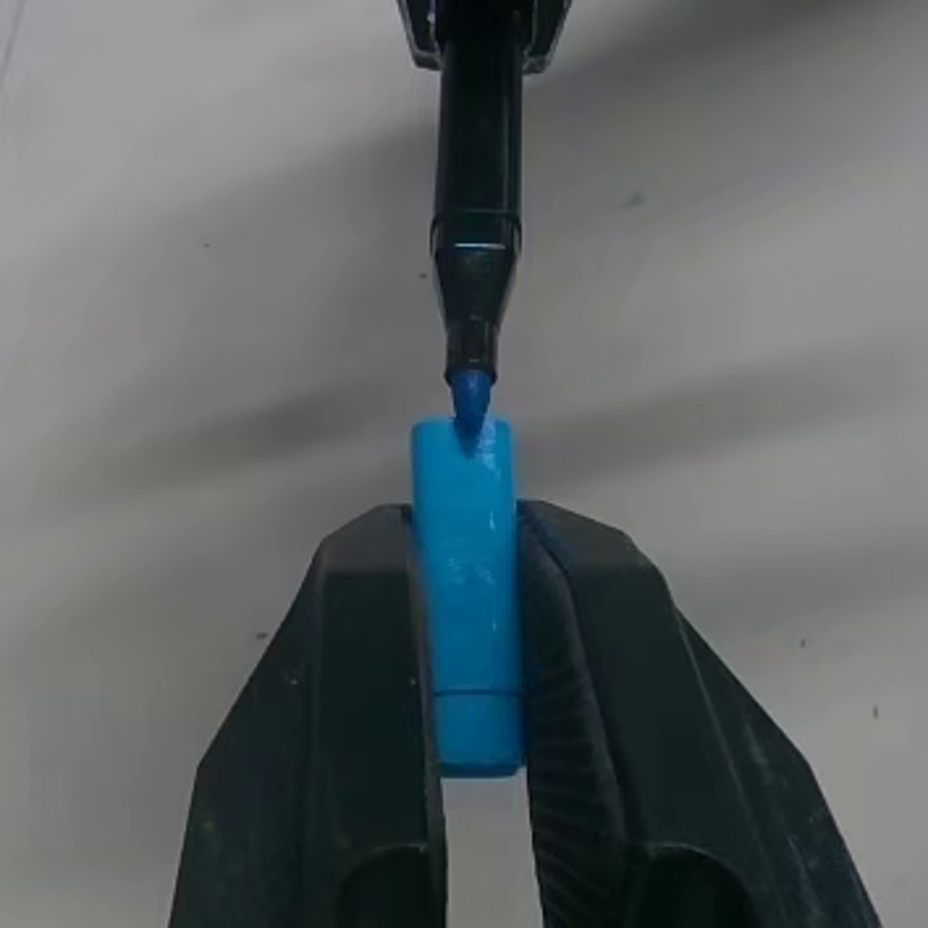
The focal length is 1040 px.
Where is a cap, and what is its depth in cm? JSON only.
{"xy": [467, 588], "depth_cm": 9.2}
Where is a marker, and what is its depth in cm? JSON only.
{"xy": [478, 195], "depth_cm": 10.9}
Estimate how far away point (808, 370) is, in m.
0.181
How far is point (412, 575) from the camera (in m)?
0.081
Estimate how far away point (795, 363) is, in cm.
18.2
